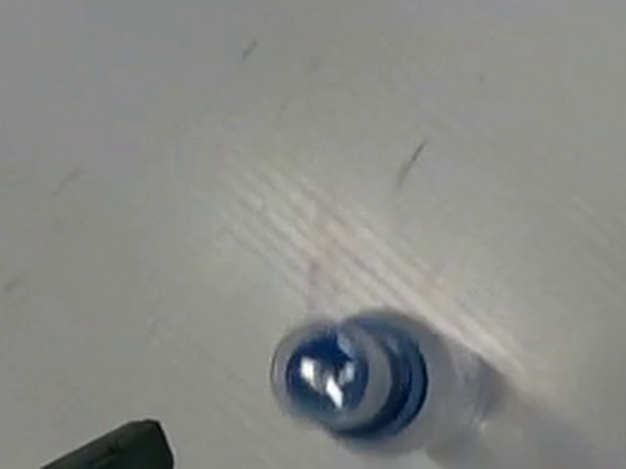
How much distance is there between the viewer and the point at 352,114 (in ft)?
0.965

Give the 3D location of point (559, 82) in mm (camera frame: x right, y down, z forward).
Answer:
(73, -45, 279)

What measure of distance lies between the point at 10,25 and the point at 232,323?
126 mm

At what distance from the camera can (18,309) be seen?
31.1 cm

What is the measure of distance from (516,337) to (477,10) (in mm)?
100

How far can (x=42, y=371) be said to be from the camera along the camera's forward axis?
0.305 meters

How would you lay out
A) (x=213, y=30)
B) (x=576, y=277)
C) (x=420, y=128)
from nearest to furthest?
(x=576, y=277) < (x=420, y=128) < (x=213, y=30)

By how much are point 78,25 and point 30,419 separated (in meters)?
0.127

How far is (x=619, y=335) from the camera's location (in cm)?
26.0

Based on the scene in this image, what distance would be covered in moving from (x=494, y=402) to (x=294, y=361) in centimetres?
13.0

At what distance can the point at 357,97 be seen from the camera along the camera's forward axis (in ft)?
0.967

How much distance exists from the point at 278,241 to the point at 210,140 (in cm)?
3.9

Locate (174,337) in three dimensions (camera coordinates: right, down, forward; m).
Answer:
(-0.042, 0.032, 0.295)

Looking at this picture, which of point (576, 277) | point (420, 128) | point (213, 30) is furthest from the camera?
point (213, 30)

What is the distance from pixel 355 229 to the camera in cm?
28.7

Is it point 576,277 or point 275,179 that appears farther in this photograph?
point 275,179

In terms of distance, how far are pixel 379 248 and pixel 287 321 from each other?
3.5 cm

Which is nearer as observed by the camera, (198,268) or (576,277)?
(576,277)

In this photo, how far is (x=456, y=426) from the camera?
0.876 ft

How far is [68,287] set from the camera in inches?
12.12

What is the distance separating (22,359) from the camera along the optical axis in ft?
1.008

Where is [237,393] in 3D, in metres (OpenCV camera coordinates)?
(-0.022, 0.048, 0.287)
